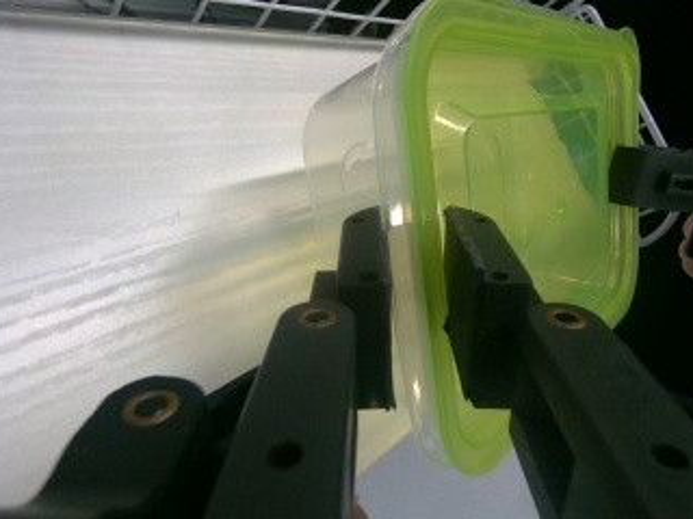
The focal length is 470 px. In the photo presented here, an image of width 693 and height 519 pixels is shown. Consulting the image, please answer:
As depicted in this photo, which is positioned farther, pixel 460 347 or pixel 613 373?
pixel 460 347

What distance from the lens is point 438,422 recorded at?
105 millimetres

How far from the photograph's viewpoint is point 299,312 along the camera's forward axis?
77mm

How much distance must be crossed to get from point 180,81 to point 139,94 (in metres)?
0.015

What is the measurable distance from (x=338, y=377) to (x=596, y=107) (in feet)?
0.585

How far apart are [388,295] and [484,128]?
0.113 metres

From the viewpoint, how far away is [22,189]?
0.127 meters

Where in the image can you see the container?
[488,204]

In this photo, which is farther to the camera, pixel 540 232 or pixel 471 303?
pixel 540 232

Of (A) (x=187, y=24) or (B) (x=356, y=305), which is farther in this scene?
(A) (x=187, y=24)

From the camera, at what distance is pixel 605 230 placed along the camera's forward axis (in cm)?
20.1

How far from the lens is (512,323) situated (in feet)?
0.267

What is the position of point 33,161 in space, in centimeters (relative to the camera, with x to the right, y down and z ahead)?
(-8.1, -2.6, 12.8)

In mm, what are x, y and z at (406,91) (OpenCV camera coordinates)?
(13, -36, 99)

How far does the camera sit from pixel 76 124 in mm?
135

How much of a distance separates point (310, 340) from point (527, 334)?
0.112 ft

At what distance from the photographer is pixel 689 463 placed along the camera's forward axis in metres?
0.046

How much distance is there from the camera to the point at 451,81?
158 mm
